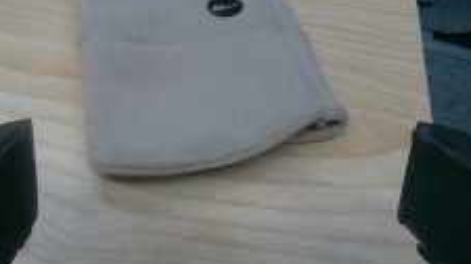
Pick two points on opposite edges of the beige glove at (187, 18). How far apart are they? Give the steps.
Physical size ~ 8.8 cm
Edge pixels: (80, 27), (291, 10)
Size in pixels = sqrt((291 - 80)**2 + (27 - 10)**2) = 212 px
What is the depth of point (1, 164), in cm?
7.8
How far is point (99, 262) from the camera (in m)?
0.123
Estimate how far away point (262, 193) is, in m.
0.139
